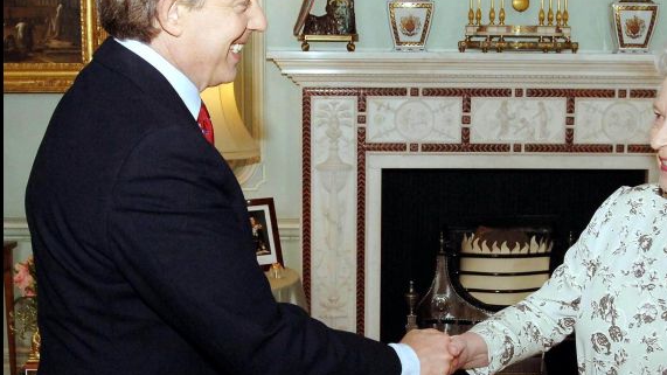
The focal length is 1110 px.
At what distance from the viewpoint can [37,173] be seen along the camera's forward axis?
180 cm

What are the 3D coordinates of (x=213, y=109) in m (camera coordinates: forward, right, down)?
(4.44, -0.47, -0.31)

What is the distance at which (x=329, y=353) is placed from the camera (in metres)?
1.84

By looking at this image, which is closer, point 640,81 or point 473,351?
point 473,351

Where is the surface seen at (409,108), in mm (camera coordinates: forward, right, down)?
(5013, 343, -360)

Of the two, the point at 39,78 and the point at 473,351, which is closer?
the point at 473,351

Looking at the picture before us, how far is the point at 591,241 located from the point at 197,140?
2.87 ft

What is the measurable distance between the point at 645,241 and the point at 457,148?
9.73 ft

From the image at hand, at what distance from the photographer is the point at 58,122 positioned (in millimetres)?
1801

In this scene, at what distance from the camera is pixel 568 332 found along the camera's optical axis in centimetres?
229

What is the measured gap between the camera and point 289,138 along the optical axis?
5.30 m

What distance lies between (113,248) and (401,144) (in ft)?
11.3

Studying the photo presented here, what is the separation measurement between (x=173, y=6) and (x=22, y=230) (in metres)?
3.86

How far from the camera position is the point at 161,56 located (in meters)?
1.88

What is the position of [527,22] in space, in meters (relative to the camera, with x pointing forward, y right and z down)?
(5.18, 0.91, -0.78)

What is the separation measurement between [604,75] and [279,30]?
1.52 metres

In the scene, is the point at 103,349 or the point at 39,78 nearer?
the point at 103,349

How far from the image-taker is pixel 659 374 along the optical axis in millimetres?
1984

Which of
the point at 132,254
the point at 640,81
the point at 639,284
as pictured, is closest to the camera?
the point at 132,254

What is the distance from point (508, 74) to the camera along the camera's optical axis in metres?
4.93

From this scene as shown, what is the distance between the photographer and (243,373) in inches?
69.9

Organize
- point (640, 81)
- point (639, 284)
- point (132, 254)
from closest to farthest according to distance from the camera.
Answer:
point (132, 254) → point (639, 284) → point (640, 81)

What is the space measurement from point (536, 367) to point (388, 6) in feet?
5.80
